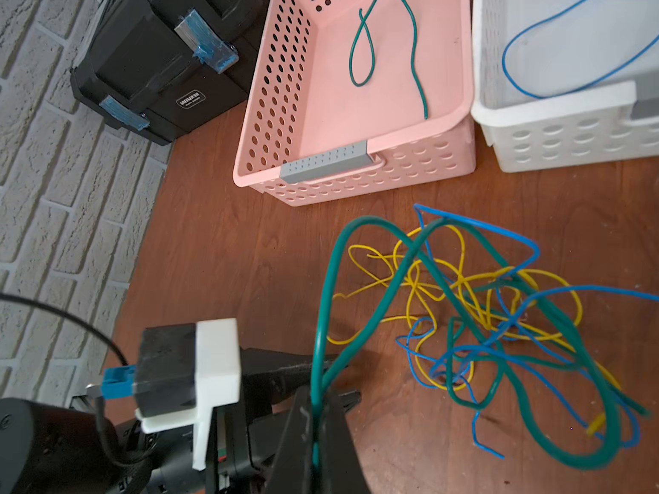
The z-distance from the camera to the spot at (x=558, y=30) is 22 cm.
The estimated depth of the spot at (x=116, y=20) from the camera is 37 cm.
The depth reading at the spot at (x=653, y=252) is 17 cm.
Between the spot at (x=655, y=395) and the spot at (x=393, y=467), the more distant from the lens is the spot at (x=393, y=467).
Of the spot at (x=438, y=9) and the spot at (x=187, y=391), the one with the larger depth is the spot at (x=438, y=9).
